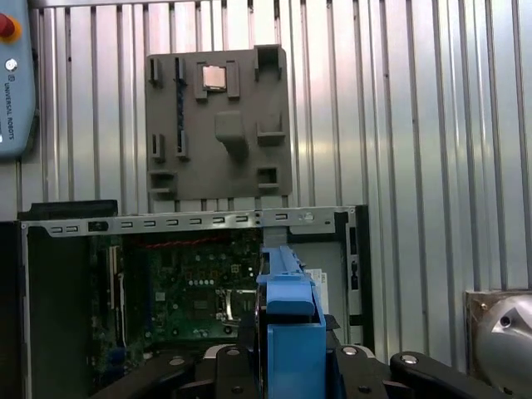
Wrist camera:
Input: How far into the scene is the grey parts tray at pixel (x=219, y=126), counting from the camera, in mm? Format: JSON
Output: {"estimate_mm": 344}
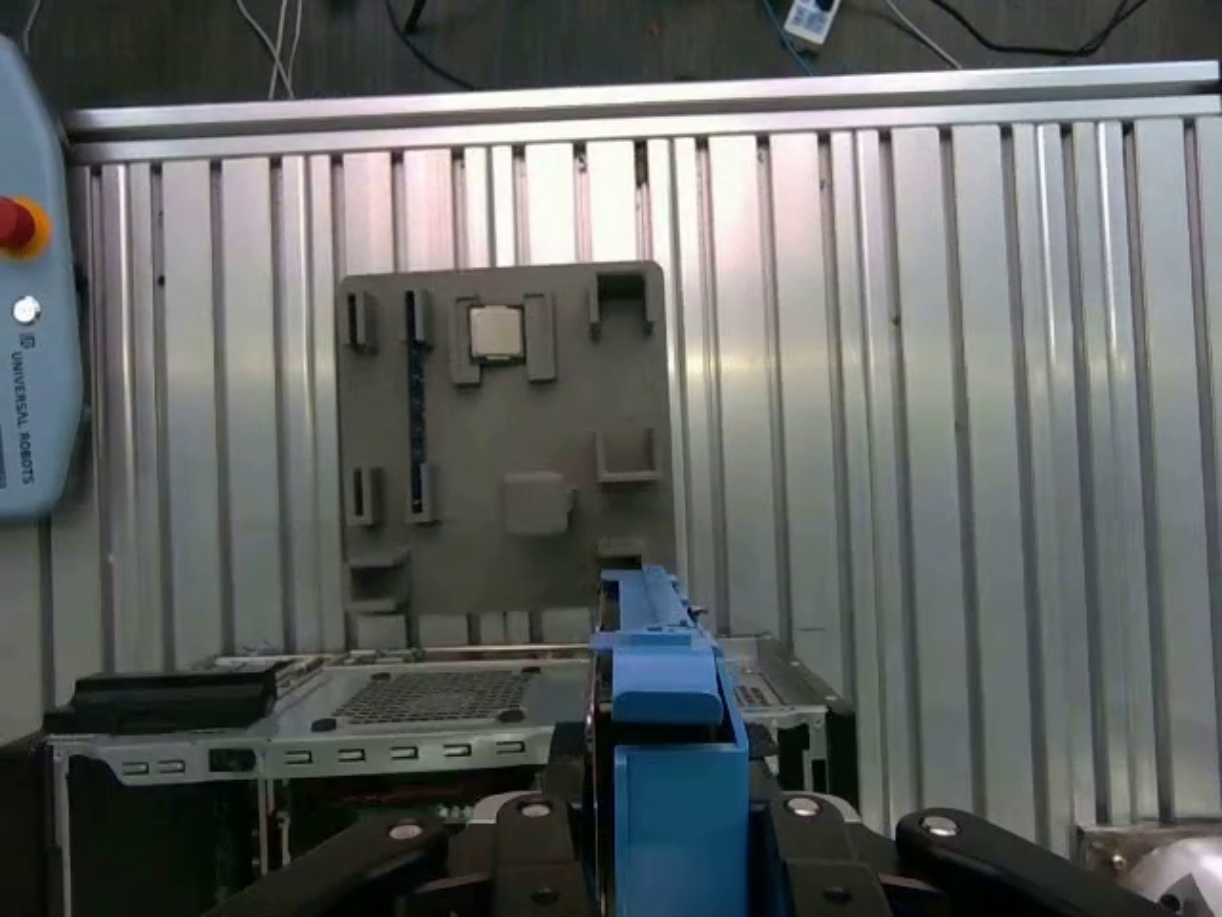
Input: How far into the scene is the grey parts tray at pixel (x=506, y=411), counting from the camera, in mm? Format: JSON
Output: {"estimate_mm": 480}
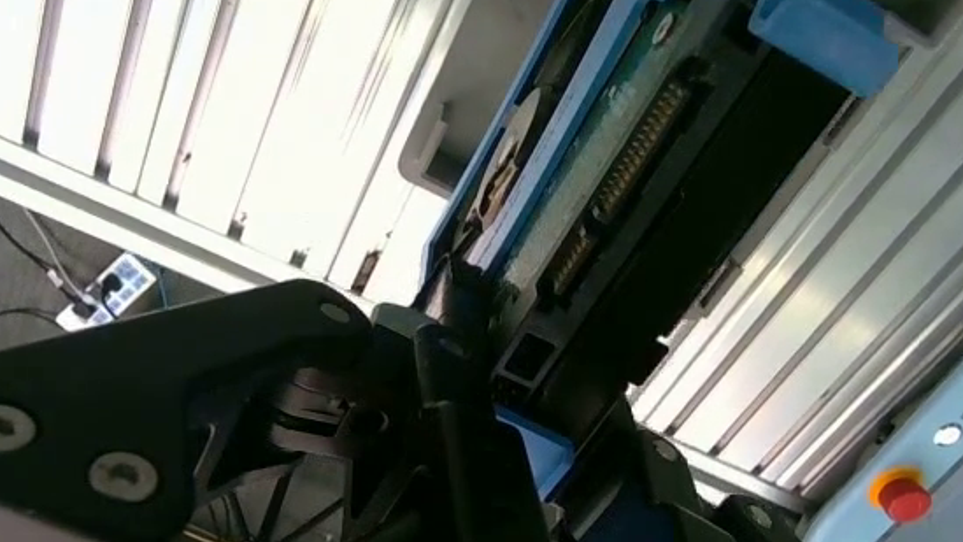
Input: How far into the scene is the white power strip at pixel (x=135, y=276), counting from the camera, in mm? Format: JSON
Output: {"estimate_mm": 1316}
